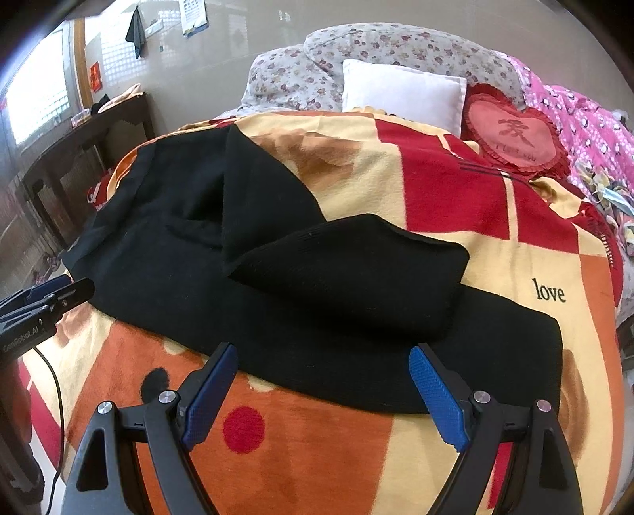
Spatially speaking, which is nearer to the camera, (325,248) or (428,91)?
(325,248)

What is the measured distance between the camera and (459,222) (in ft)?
0.691

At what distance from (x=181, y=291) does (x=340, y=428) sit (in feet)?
0.536

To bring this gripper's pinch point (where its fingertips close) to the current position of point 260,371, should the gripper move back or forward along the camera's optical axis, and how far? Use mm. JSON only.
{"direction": "forward", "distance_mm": 21}

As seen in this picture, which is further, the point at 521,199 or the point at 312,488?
the point at 521,199

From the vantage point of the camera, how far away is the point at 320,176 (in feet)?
0.790

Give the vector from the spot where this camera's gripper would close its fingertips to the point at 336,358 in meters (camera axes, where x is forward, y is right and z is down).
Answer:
(0.024, 0.010, 0.014)

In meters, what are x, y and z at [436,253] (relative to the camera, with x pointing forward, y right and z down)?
(0.184, 0.097, -0.023)

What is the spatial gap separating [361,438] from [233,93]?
148.1 centimetres

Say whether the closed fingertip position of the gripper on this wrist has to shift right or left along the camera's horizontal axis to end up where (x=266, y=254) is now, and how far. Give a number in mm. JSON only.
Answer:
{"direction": "left", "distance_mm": 32}

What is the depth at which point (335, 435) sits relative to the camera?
12.7cm

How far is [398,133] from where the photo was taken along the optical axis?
1.137 ft

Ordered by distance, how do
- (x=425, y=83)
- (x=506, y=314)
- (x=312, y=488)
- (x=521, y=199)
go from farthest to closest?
(x=425, y=83) → (x=521, y=199) → (x=506, y=314) → (x=312, y=488)

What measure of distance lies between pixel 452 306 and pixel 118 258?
0.347 m

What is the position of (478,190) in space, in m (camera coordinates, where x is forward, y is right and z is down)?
(0.208, 0.170, -0.097)

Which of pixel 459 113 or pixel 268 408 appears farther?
pixel 459 113

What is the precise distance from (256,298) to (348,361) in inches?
3.22

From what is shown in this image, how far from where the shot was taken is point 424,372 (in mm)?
93

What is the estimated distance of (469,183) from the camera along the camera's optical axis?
21.0cm

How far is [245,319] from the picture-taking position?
0.558 ft

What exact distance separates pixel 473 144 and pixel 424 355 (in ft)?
1.606

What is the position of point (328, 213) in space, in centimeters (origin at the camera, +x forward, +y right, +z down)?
(21.9, 0.9, -6.2)

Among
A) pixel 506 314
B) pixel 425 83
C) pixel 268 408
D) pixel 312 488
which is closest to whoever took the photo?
pixel 312 488

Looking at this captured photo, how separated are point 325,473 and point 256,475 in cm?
4.2

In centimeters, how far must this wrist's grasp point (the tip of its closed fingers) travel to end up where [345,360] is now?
3.2

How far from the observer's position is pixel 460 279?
0.567 feet

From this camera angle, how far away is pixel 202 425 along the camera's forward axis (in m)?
0.066
